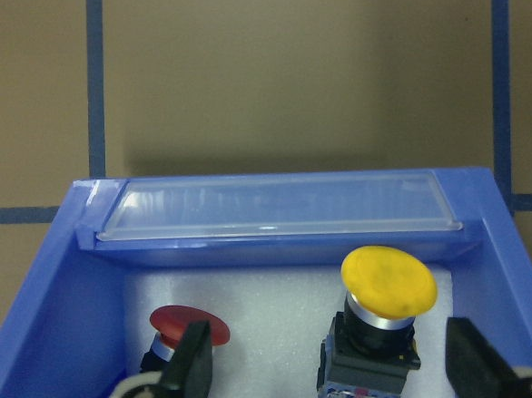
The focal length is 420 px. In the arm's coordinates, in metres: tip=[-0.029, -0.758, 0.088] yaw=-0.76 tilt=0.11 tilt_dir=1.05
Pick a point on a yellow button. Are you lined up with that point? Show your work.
Yellow button: pixel (390, 284)
Where the gripper would land: (319, 290)
Error right in the picture ≈ 0.026 m
Error up in the picture ≈ 0.018 m
Picture right, in the arm's axes = (cos(yaw), sin(yaw)) = (cos(-0.76), sin(-0.76)) = (0.725, -0.689)
Picture up, in the arm's axes = (-sin(yaw), cos(yaw)) = (0.689, 0.725)
Move = error right × picture right + error up × picture up = 0.026 × (0.725, -0.689) + 0.018 × (0.689, 0.725) = (0.031, -0.005) m
New position = tip + move = (-0.029, -0.758) + (0.031, -0.005) = (0.002, -0.763) m
Distance to move = √(0.031² + (-0.005)²) = 0.031 m
Lined up (within 0.02 m)? 0.031 ≥ 0.02, so no
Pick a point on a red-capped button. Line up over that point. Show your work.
Red-capped button: pixel (170, 320)
Where the gripper would land: (319, 290)
Error right in the picture ≈ -0.069 m
Error up in the picture ≈ -0.005 m
Picture right, in the arm's axes = (cos(yaw), sin(yaw)) = (cos(-0.76), sin(-0.76)) = (0.725, -0.689)
Picture up, in the arm's axes = (-sin(yaw), cos(yaw)) = (0.689, 0.725)
Move = error right × picture right + error up × picture up = -0.069 × (0.725, -0.689) + (-0.005) × (0.689, 0.725) = (-0.053, 0.044) m
New position = tip + move = (-0.029, -0.758) + (-0.053, 0.044) = (-0.082, -0.714) m
Distance to move = √((-0.053)² + 0.044²) = 0.069 m
Lined up before moving (within 0.02 m)? 0.069 ≥ 0.02, so no
